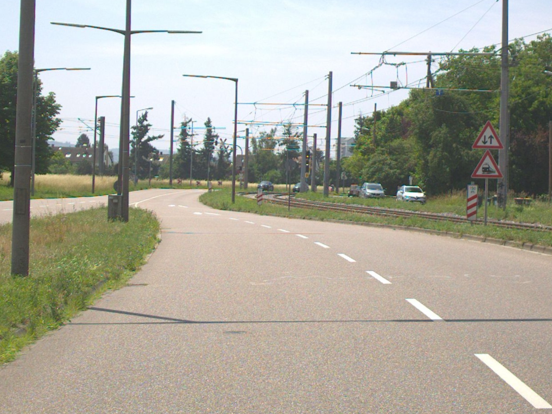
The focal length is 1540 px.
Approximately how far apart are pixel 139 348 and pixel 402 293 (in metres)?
6.66

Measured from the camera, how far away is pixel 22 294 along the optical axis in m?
16.0

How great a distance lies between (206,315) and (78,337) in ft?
8.56

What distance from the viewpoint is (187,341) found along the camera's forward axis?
13.9 m

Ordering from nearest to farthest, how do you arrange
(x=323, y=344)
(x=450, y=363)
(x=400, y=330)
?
(x=450, y=363), (x=323, y=344), (x=400, y=330)

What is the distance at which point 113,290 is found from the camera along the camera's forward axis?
2019 cm

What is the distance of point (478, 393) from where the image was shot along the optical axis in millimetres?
10568

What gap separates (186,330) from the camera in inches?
587

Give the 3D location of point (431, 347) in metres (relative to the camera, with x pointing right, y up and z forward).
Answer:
(1.36, -1.21, 13.46)

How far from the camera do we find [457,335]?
46.8 ft

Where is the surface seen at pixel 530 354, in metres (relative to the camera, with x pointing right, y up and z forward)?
(2.14, -1.23, 12.93)

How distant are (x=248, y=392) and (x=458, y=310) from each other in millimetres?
6792

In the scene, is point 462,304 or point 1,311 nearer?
point 1,311

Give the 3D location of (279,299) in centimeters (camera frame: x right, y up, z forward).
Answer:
(4, -111, 1876)

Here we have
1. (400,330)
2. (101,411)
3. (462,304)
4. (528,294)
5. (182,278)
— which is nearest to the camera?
(101,411)

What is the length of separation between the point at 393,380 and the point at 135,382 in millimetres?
1879

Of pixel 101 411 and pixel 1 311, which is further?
pixel 1 311

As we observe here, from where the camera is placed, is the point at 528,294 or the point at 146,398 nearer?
the point at 146,398

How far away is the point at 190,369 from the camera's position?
11864 millimetres

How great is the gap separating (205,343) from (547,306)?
5195mm

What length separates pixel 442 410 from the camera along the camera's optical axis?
388 inches

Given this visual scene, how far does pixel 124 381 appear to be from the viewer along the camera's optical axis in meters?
11.3

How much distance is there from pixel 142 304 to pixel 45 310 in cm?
281
